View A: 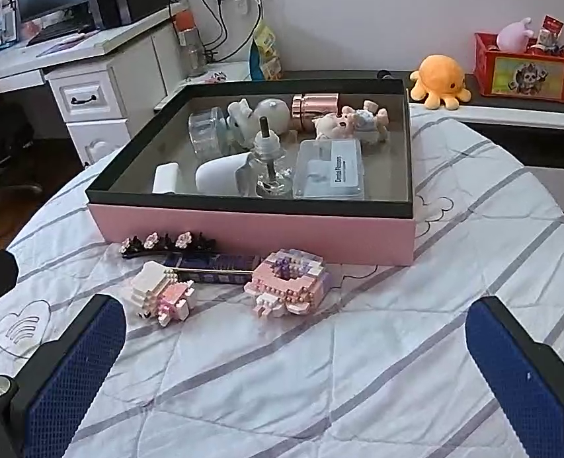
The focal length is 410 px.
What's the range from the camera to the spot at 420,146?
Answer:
41.3 cm
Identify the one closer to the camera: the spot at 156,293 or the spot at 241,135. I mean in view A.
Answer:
The spot at 156,293
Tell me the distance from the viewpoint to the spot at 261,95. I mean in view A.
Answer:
48.0 cm
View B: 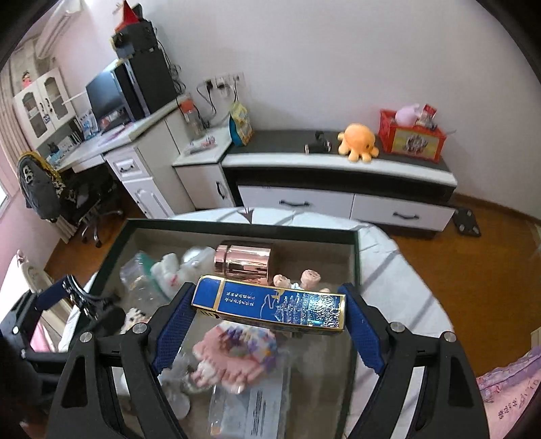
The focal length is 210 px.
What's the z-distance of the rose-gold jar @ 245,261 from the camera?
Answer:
18.0 cm
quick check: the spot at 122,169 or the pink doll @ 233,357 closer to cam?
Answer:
The pink doll @ 233,357
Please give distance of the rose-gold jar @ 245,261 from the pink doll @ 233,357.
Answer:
8.6 cm
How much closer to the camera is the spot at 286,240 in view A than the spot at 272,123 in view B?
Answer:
78.2 cm
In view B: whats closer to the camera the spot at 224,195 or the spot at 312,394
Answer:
The spot at 312,394
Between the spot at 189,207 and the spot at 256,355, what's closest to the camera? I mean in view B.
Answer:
The spot at 256,355
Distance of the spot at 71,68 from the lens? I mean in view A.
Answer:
109.4 cm
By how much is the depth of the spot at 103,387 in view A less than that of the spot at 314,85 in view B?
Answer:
60.9 cm
